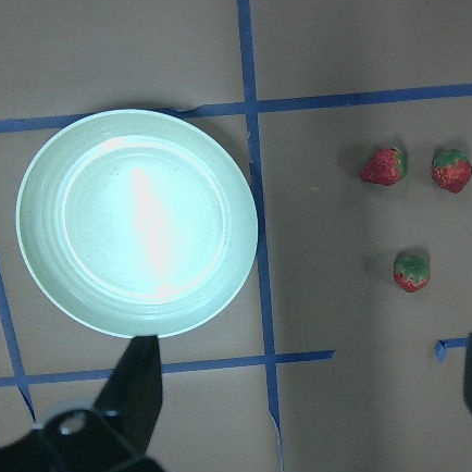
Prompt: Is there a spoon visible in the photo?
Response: No, there is not.

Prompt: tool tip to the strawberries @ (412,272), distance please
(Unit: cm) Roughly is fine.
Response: 30cm

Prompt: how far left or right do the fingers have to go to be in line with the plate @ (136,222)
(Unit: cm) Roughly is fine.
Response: left 14cm

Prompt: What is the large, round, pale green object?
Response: It is a plate.

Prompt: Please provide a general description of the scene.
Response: A grey surface is marked with strips of blue tape that form a grid. A pale green plate lies on the left, and three strawberries are scattered on the right. Dark parts of what appears to be a gripper are visible at the lower left and right edges.

